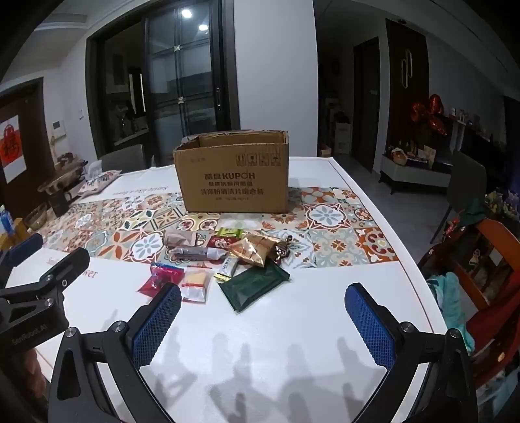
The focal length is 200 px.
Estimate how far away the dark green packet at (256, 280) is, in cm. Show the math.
True size ~ 8.7 cm
Edge pixels: (227, 299), (280, 267)
Size in the image = sqrt((280 - 227)**2 + (299 - 267)**2) = 62 px
Distance = focal length * true size / size in the image = 200 * 8.7 / 62 = 28.1 cm
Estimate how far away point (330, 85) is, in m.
3.186
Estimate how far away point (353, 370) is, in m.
0.164
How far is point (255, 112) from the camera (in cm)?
133.2
